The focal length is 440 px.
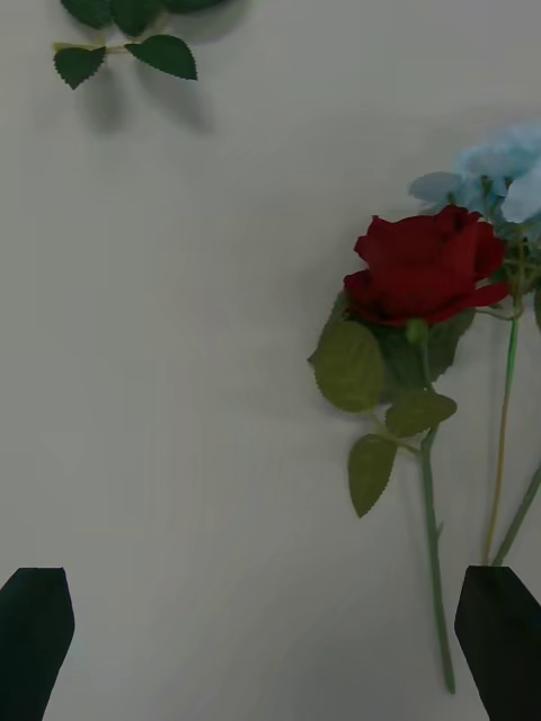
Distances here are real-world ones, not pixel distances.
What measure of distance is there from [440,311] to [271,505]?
15.4cm

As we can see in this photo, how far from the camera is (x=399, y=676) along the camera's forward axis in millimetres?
289

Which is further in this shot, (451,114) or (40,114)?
(451,114)

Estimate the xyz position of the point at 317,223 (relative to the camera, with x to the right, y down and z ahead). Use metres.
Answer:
(0.032, -0.090, 0.289)

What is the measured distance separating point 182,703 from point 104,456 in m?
0.159

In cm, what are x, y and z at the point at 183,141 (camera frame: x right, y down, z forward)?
(-5.3, -13.9, 27.7)

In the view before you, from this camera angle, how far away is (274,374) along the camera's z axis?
282 mm

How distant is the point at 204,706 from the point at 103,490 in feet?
0.486

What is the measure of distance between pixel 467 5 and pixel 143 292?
0.307 m

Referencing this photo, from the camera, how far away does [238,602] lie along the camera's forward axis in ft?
0.899

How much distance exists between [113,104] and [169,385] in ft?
0.585

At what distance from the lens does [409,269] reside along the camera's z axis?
0.749 feet

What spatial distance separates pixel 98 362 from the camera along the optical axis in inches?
10.44

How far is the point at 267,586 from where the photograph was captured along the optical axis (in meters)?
0.277

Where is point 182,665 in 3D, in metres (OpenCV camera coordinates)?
(-0.053, 0.187, 0.268)

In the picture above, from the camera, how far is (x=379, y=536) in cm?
29.0

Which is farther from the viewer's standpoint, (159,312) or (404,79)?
(404,79)

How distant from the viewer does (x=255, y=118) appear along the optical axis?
0.935ft

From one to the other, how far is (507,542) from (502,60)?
343mm

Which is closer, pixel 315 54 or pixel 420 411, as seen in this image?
pixel 420 411

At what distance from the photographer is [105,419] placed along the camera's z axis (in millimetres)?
265
